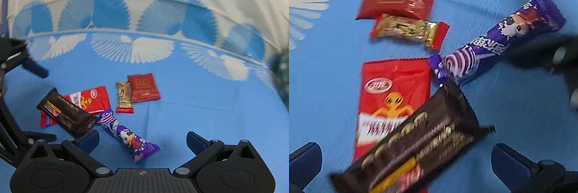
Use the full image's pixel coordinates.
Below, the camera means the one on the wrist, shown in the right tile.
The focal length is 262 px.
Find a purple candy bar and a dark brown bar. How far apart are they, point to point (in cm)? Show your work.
Purple candy bar: pixel (499, 39), depth ≈ 18.4 cm
Dark brown bar: pixel (415, 150), depth ≈ 16.5 cm
Offset across the image ≈ 9.9 cm
Depth offset = 18.4 − 16.5 = 1.9 cm
Distance = √(offset across the image² + depth offset²) = √(9.9² + 1.9²) = 10.1 cm
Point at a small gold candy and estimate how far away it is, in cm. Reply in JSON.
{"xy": [410, 29], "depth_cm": 22.7}
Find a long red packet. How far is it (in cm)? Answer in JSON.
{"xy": [392, 108], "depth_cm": 20.1}
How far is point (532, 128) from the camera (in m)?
0.168
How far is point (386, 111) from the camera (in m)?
0.201
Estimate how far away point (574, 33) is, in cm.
18.6
